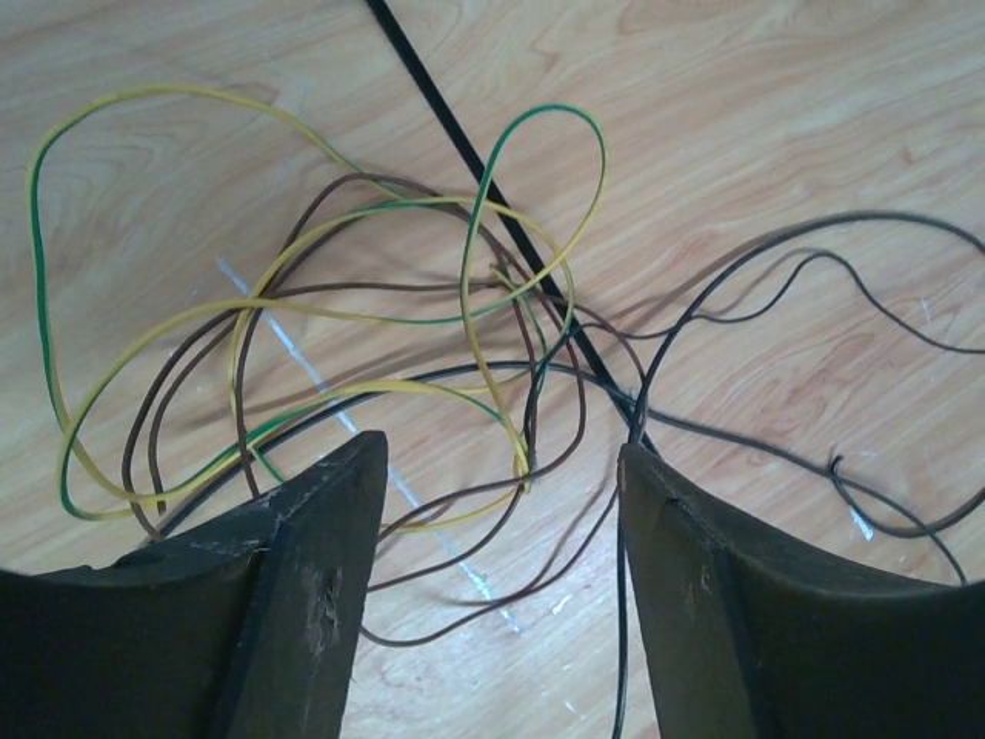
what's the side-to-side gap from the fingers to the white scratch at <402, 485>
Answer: Looks like 3.3 cm to the left.
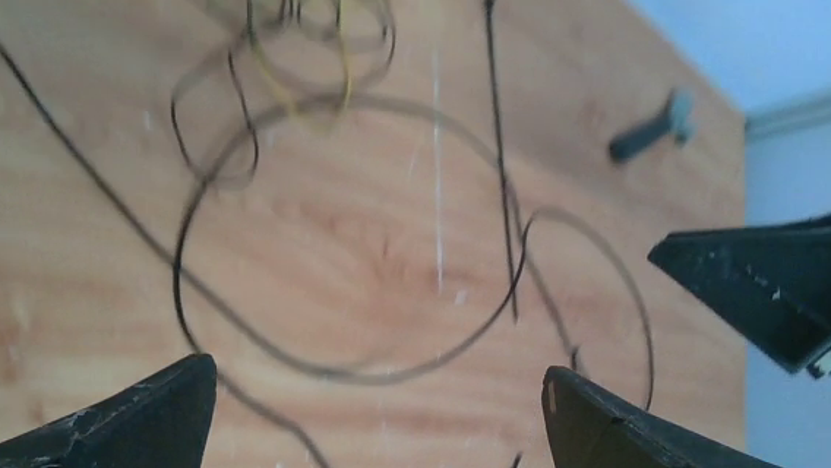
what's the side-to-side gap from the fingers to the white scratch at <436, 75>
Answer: Looks like 3.4 cm to the right.
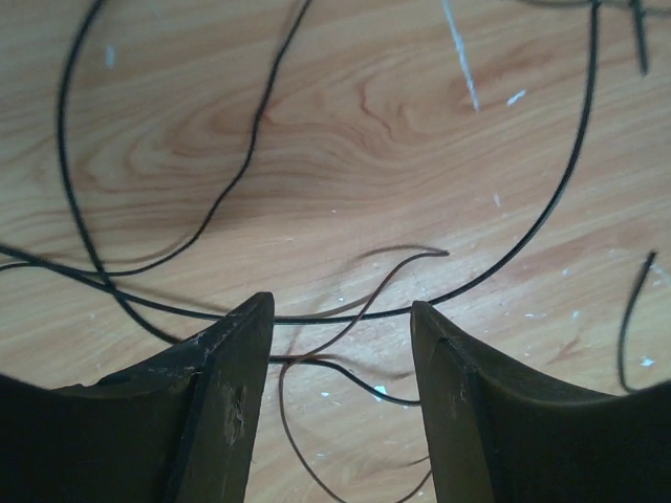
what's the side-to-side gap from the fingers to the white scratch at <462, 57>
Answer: Looks like 5.0 cm to the right.
